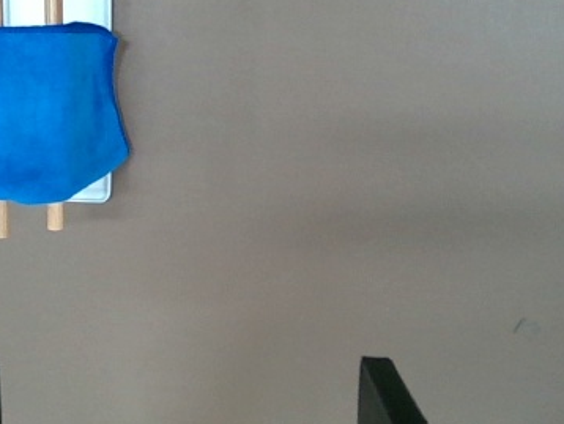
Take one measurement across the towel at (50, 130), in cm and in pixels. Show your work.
Physical size ≈ 14.9 cm
Edge pixels: (45, 25), (54, 202)
Size in pixels = sqrt((54 - 45)^2 + (202 - 25)^2) = 177 px
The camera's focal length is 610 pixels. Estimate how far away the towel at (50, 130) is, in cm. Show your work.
Depth = focal length * physical size / size in pixels = 610 * 14.9 / 177 = 51.4 cm
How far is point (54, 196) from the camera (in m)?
0.529
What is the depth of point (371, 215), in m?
0.638
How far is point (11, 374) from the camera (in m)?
0.674
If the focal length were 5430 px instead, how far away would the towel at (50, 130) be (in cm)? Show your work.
Depth = focal length * physical size / size in pixels = 5430 * 14.9 / 177 = 457.1 cm
